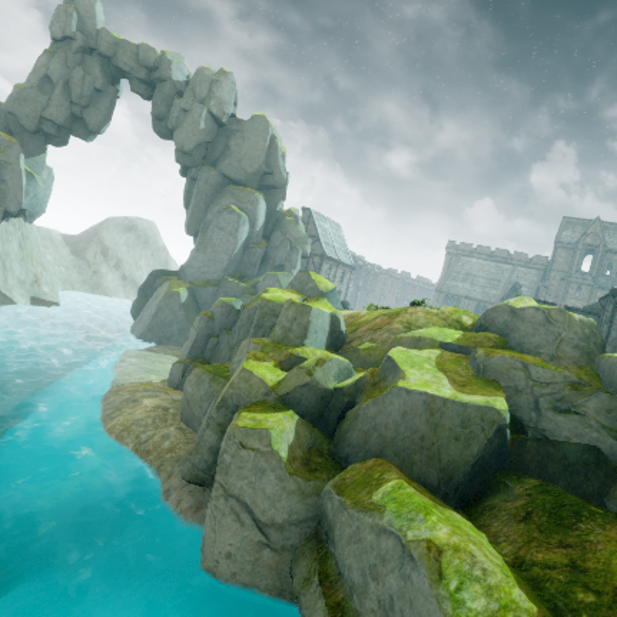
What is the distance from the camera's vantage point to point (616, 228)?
61815 mm

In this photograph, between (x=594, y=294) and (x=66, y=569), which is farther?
(x=594, y=294)

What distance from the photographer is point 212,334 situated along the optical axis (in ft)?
92.8

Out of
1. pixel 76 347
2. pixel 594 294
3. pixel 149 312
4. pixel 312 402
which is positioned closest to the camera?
pixel 312 402

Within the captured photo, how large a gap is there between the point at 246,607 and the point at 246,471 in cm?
388

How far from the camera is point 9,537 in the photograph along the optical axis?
17835mm

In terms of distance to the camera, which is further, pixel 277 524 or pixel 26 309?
pixel 26 309

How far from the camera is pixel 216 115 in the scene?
157ft

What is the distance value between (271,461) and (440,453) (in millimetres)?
4565

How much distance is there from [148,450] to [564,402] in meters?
15.7

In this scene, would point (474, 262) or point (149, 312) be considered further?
point (474, 262)

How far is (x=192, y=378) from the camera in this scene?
68.0ft

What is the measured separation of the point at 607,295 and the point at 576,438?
1860 centimetres

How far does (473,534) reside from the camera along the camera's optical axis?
9.14 m

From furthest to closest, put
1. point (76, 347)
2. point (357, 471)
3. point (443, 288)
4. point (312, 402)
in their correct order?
1. point (443, 288)
2. point (76, 347)
3. point (312, 402)
4. point (357, 471)

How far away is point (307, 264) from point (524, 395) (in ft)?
166

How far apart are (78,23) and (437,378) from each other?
50.5 meters

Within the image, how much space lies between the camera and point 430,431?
1219 centimetres

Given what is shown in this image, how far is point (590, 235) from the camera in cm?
6113

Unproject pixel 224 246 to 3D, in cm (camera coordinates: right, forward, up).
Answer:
(-811, 4684, 610)

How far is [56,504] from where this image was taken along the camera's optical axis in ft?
60.8

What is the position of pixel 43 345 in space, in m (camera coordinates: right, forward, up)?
(-23.78, 44.81, -3.42)

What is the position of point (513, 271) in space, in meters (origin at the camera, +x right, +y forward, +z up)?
(32.25, 68.58, 5.81)
